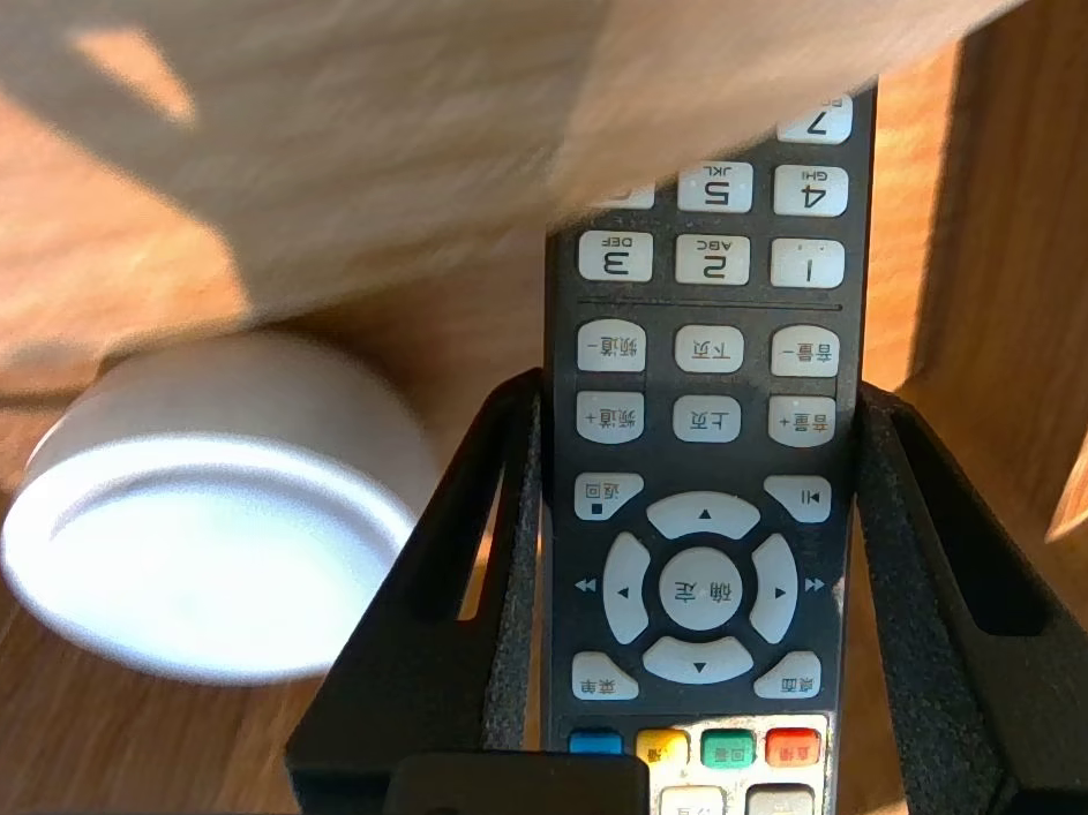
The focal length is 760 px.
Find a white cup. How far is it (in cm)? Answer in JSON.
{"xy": [212, 520], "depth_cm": 13.9}
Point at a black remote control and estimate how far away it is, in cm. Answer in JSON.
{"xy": [702, 484], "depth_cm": 10.5}
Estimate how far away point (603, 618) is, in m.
0.106
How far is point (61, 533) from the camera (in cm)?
13.8
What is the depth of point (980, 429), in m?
0.194
